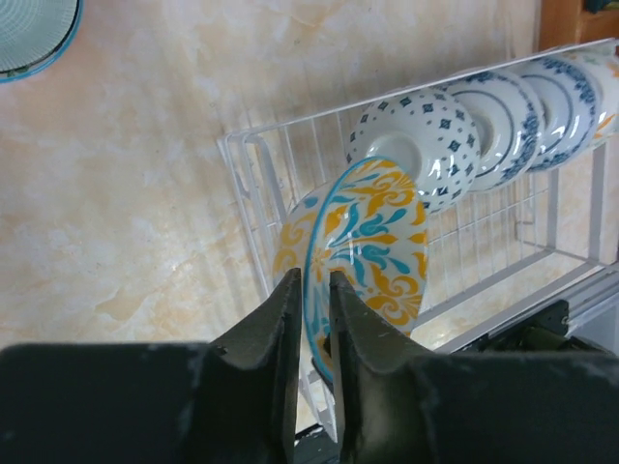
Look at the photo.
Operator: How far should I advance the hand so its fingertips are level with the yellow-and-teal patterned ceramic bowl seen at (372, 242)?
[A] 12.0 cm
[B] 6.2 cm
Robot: [B]
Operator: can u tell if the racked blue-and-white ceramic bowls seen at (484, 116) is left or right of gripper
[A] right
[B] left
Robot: [A]
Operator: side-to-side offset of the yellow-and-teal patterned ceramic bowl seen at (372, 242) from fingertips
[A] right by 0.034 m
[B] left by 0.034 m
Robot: [A]
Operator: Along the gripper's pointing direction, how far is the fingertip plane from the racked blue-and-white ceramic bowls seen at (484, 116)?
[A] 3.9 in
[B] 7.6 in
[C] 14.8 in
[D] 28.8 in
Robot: [B]
